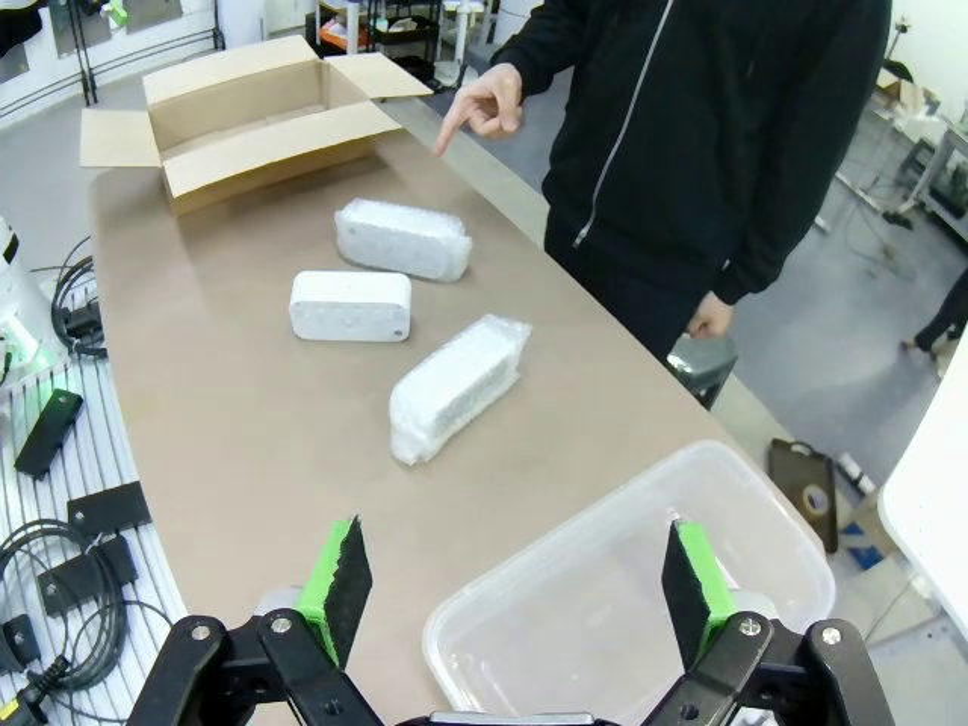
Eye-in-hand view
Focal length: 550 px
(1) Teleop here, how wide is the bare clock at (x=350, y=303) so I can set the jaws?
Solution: The real width of the bare clock at (x=350, y=303) is roughly 8.0 cm.
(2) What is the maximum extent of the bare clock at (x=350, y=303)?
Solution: The physical length of the bare clock at (x=350, y=303) comes to roughly 13.5 cm.
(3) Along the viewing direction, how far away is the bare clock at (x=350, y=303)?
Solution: The image puts the bare clock at (x=350, y=303) at a depth of 57.7 cm.
